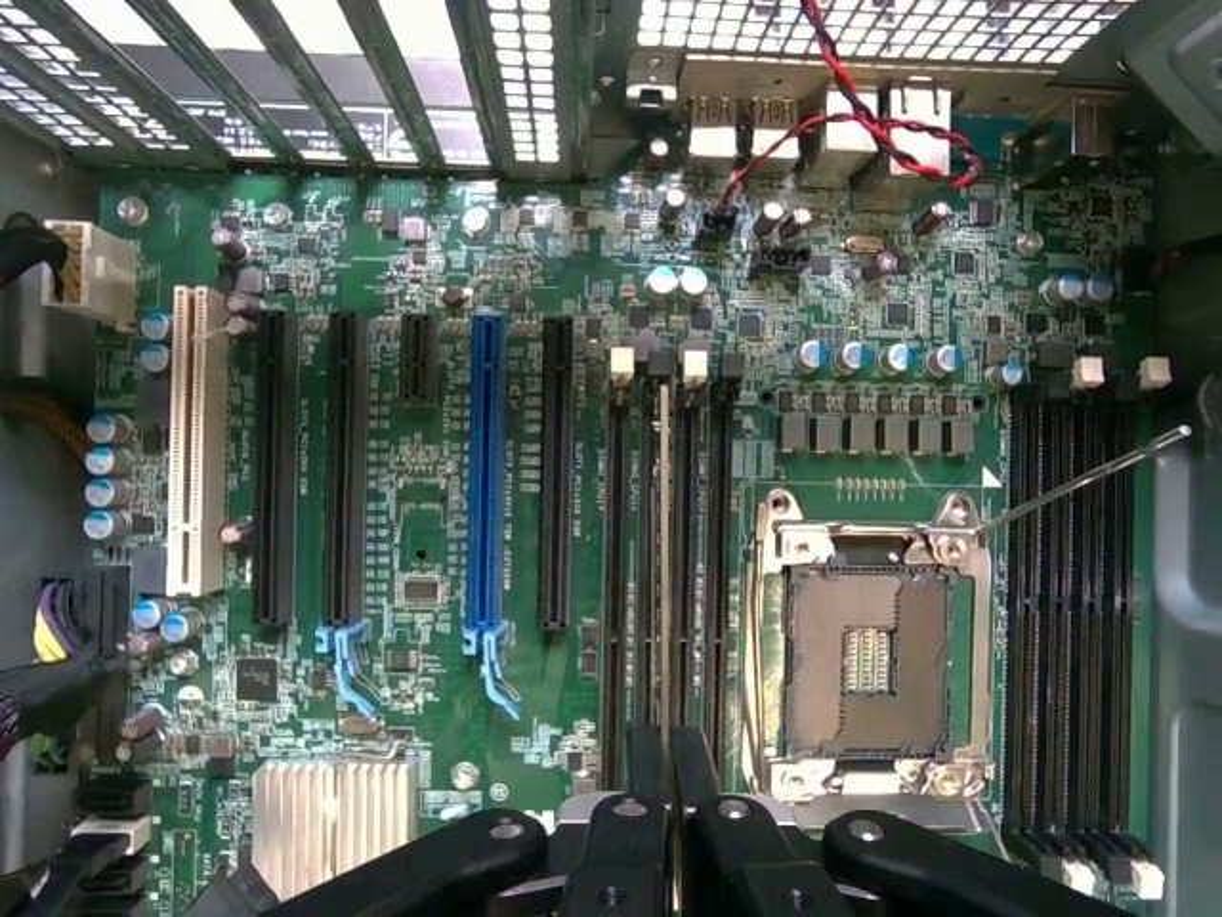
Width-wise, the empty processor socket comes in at 49 millimetres.
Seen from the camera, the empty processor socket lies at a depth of 231 millimetres.
